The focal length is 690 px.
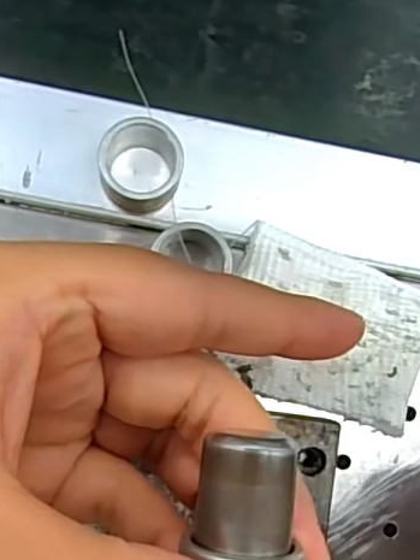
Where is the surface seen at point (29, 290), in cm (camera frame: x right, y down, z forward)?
(-3.3, 0.2, 12.6)

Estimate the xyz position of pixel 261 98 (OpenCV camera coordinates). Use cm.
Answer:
(1.7, -6.1, 24.2)

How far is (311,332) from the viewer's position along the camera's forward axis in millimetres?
160

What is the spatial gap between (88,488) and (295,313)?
0.065 meters

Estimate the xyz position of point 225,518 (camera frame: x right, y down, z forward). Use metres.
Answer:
(0.003, 0.046, 0.131)

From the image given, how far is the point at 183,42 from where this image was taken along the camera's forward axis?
0.243 meters

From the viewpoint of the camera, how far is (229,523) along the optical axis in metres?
0.131

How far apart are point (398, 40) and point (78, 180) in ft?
0.401

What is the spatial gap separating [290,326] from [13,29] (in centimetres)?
15.1

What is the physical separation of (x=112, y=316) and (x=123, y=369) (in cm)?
2.0

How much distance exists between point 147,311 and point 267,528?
1.92 inches

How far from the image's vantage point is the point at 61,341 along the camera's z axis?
0.131 metres

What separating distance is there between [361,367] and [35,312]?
131 millimetres

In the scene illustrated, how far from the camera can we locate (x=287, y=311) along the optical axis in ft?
0.510

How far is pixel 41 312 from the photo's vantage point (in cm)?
12.6

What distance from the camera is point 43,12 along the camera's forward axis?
240 millimetres

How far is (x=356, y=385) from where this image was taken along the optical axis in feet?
0.739

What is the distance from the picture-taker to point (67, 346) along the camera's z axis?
0.132 meters
